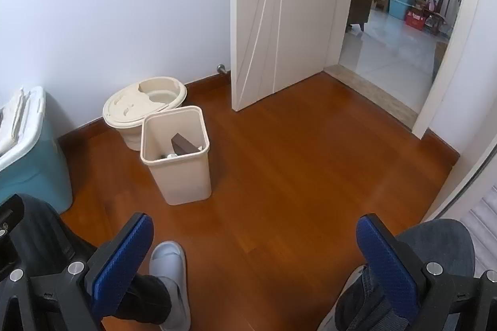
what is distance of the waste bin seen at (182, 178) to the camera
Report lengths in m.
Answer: 0.764 m
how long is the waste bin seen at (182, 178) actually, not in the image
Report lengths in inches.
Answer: 13.3 in
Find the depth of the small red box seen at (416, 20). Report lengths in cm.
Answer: 387.2 cm
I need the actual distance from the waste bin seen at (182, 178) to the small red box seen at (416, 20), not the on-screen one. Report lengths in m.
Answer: 5.394 m
